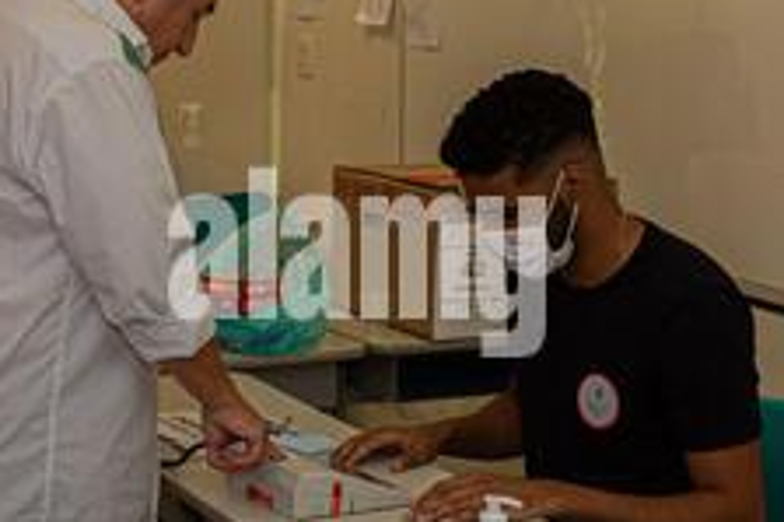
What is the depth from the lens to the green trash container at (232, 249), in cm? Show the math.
Edge pixels: (258, 193), (258, 356)
True size across the line of sight ≈ 30.0 cm
Apparent size = 356 - 193 = 163 px
Focal length ≈ 1970 px
Depth = focal length · true size / apparent size = 1970 · 30.0 / 163 = 362.6 cm
